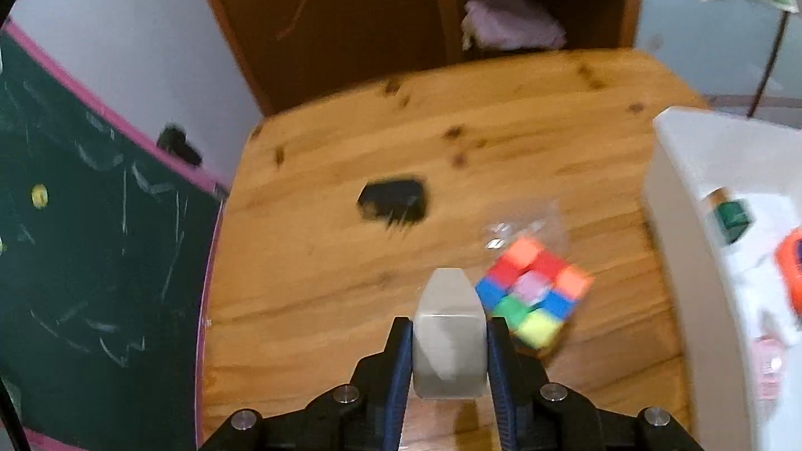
Switching sharp focus from the multicoloured puzzle cube at pixel (531, 292) to the pale grey rectangular block at pixel (447, 342), should the focus distance move farther or nearer?
Answer:
nearer
Does a band rising from the image's bottom edge touch the pale grey rectangular block at pixel (447, 342) before it touches the black plug adapter?
Answer:
yes
If the camera may only move in a straight line, which of the black plug adapter or the pale grey rectangular block at pixel (447, 342) is the shorter trip to bump?
Answer:
the pale grey rectangular block
Because of the multicoloured puzzle cube at pixel (531, 292), which side of the frame is the risky lane, left or right?
Answer:
right
Of the black plug adapter and the multicoloured puzzle cube at pixel (531, 292), how many sit further right in the photo than the multicoloured puzzle cube at pixel (531, 292): one or none?
Answer:
none
If an ultrasonic sensor beside the lens pinged both, which echo would return first: the black plug adapter or the multicoloured puzzle cube at pixel (531, 292)?
Answer:
the multicoloured puzzle cube
